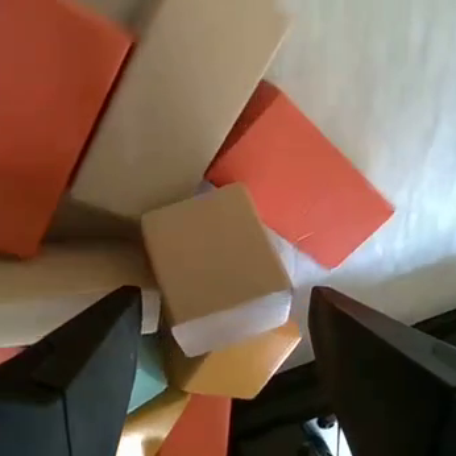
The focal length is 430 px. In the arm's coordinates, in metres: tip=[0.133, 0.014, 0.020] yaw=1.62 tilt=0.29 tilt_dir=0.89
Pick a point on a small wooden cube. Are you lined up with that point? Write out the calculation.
Small wooden cube: pixel (216, 269)
Spot straight below the gripper: (224, 312)
Gap right in the picture ≈ -0.005 m
Gap up in the picture ≈ 0.019 m
Picture right, in the arm's axes = (cos(yaw), sin(yaw)) = (cos(1.62), sin(1.62)) = (-0.049, 0.999)
Picture up, in the arm's axes = (-sin(yaw), cos(yaw)) = (-0.999, -0.049)
Move = gap right × picture right + gap up × picture up = -0.005 × (-0.049, 0.999) + 0.019 × (-0.999, -0.049) = (-0.019, -0.006) m
New position = tip + move = (0.133, 0.014) + (-0.019, -0.006) = (0.114, 0.008) m
Length of the move = √((-0.019)² + (-0.006)²) = 0.01992 m
Lined up (within 0.02 m)? 0.01992 < 0.02, so yes
